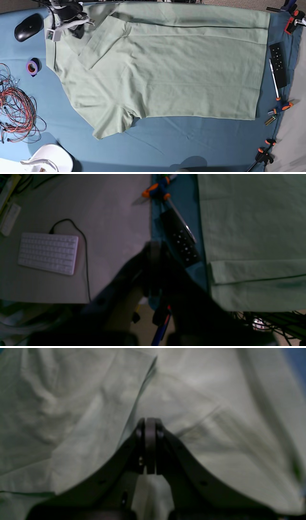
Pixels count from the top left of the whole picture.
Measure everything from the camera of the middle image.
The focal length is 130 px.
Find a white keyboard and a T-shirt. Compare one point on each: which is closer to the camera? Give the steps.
White keyboard: pixel (47, 253), depth ≈ 43.3 cm
T-shirt: pixel (251, 233), depth ≈ 27.3 cm
Comparison: 27.3 < 43.3
Closer to the camera: T-shirt
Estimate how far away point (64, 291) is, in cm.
41.0
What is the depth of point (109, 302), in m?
0.064
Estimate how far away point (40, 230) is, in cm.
49.4
